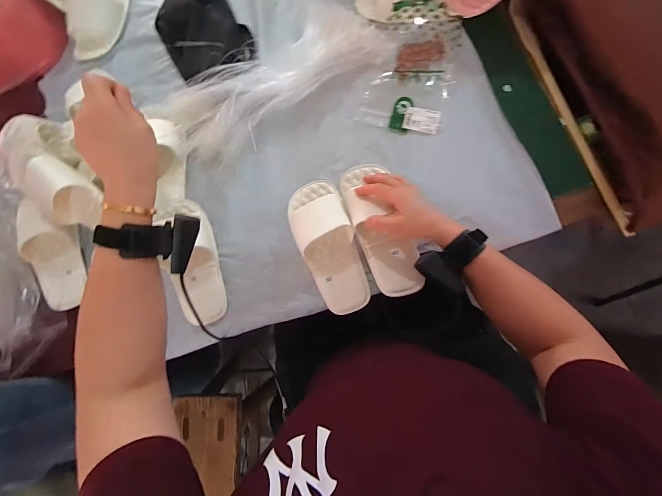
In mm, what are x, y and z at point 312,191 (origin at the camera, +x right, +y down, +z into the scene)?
(-34, -102, 552)

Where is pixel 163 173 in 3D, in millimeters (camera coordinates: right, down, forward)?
(-323, -143, 586)

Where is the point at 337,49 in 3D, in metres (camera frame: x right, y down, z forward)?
(0.013, -0.370, 0.567)

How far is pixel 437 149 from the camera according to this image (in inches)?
21.27

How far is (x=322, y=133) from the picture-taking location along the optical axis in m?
0.57

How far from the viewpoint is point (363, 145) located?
0.56 m

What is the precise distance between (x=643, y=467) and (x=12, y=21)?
1110mm

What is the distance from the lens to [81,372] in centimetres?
30.7

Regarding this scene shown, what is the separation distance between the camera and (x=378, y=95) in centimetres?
57.0

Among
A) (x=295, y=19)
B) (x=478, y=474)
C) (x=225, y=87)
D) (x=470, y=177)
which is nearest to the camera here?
(x=478, y=474)

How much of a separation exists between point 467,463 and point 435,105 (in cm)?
53.5

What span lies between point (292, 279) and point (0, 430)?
514mm

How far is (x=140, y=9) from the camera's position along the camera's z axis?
666 millimetres

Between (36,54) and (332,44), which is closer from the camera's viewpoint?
(332,44)

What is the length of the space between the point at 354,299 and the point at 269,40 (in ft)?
1.77

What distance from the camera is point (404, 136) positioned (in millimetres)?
557

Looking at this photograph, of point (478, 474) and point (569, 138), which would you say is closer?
point (478, 474)

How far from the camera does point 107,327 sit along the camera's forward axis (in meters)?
0.32

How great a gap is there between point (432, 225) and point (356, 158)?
0.696 ft

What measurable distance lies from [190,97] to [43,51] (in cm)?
40.8

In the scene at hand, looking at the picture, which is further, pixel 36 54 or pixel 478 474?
pixel 36 54

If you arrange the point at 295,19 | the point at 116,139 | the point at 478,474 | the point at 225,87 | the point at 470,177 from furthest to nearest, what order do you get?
the point at 295,19
the point at 225,87
the point at 470,177
the point at 116,139
the point at 478,474

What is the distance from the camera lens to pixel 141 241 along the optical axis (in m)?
0.33
